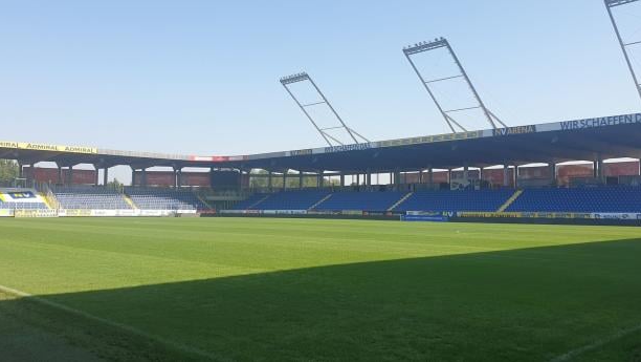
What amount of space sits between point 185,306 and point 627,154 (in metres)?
56.3

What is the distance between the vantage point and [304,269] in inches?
481

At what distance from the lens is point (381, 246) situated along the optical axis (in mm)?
19172

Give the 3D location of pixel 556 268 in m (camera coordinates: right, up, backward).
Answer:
(5.85, -2.15, -12.73)

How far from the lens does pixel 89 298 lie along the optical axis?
8.22m

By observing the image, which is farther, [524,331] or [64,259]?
[64,259]

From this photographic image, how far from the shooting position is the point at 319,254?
15953mm

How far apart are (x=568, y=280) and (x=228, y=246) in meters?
11.7

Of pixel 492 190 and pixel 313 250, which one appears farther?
pixel 492 190

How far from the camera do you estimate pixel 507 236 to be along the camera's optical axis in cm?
2566

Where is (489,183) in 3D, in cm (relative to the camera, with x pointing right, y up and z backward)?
(2031, -25, -6172)

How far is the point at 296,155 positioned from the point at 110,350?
58774mm

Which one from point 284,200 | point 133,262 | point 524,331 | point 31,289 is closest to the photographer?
point 524,331

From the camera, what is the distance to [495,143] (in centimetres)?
4884

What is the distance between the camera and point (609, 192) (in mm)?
46468

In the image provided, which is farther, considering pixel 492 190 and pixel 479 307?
pixel 492 190

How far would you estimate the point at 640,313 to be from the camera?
24.3 ft

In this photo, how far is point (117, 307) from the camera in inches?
295

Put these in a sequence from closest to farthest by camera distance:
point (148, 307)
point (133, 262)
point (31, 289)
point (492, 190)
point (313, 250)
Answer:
1. point (148, 307)
2. point (31, 289)
3. point (133, 262)
4. point (313, 250)
5. point (492, 190)

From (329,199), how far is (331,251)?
165 ft

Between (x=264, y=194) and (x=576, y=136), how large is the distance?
4749 cm

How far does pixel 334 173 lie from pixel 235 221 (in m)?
35.5

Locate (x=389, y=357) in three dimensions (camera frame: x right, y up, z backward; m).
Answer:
(0.70, -1.79, -5.22)
